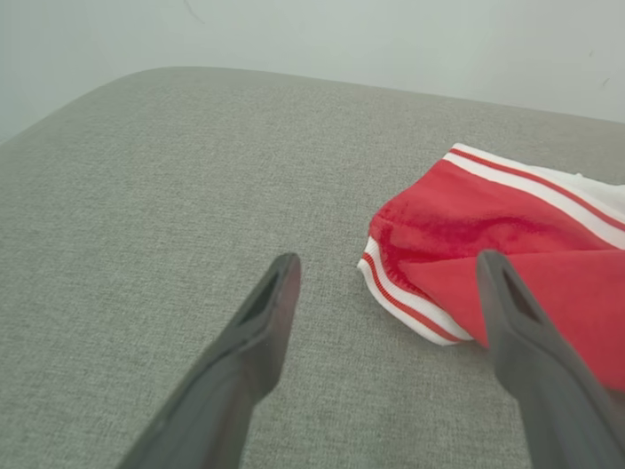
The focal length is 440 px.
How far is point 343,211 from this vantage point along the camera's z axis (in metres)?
0.257

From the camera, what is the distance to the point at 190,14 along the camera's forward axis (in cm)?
64.0

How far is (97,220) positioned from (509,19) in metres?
0.547

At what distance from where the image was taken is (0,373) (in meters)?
0.192

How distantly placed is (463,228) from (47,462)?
0.618ft

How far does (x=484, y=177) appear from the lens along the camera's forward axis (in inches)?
7.96

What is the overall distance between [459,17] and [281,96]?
0.313 metres

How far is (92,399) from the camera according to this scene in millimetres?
181

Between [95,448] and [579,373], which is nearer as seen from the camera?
[579,373]

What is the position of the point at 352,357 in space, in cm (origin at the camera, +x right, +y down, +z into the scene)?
(1.8, 5.4, 18.6)

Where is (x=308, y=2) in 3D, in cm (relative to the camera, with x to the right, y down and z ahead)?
(-0.4, -31.3, 59.5)

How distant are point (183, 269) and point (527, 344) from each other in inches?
7.35

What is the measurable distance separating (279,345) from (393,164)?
22.8 cm

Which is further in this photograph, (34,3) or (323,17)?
(34,3)

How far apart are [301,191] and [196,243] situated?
71 mm

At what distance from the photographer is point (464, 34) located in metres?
0.566

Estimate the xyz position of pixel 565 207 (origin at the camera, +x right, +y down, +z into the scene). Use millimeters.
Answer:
(119, -13, 186)

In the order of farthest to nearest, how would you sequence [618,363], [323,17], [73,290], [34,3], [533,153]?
1. [34,3]
2. [323,17]
3. [533,153]
4. [73,290]
5. [618,363]

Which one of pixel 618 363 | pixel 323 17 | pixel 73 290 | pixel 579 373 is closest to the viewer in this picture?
pixel 579 373

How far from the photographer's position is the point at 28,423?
0.577 feet

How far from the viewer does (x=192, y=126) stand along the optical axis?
1.159 ft

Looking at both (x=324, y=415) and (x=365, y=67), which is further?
(x=365, y=67)

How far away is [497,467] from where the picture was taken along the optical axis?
0.150m
